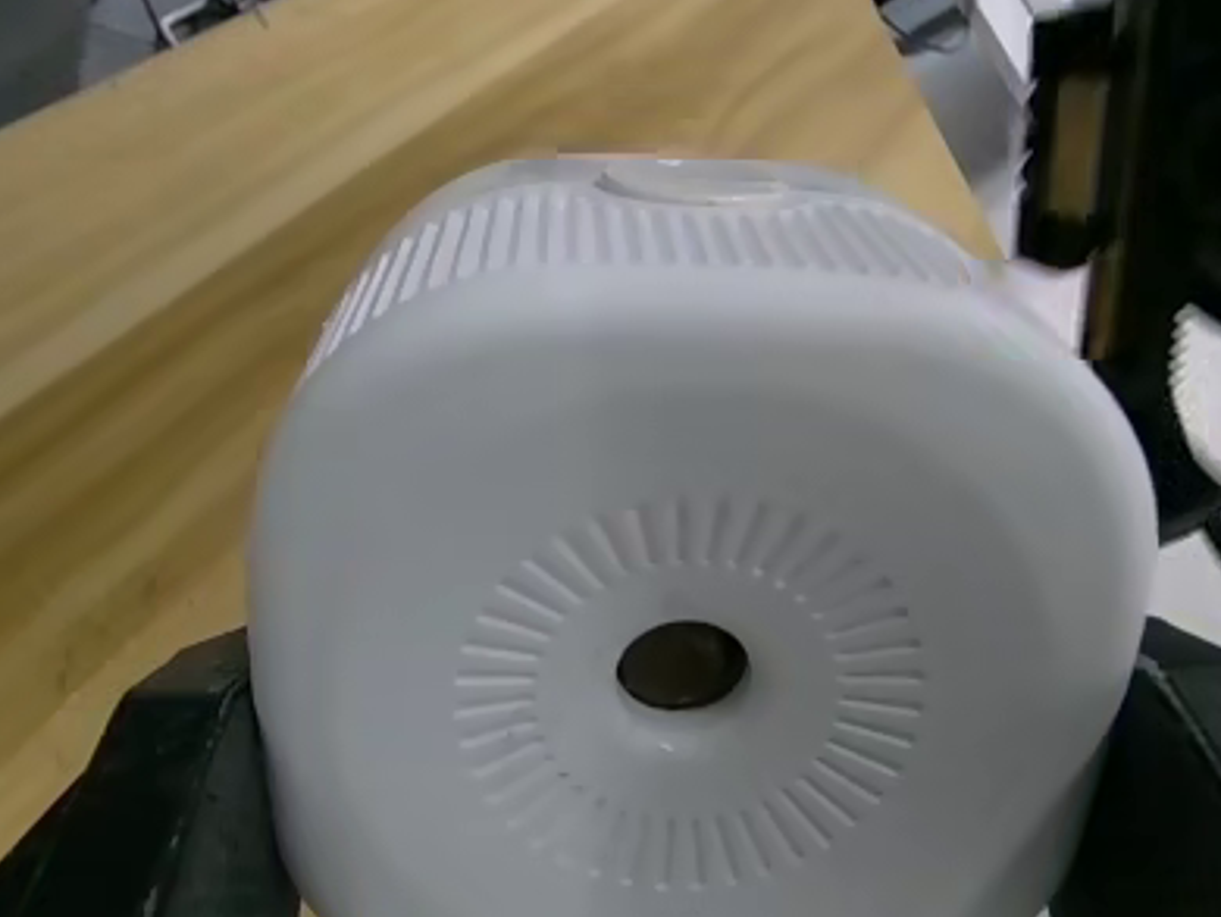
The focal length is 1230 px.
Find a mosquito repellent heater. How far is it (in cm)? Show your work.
Pixel: (705, 549)
Edges: (261, 487), (1095, 758)
Apparent size = √((1095 − 261)² + (758 − 487)²) = 877 px
Physical size ≈ 5.7 cm
Distance = focal length × physical size / apparent size = 1230 × 5.7 / 877 = 8.0 cm
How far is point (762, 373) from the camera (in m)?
0.070
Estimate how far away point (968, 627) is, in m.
0.076
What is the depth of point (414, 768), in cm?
7.9
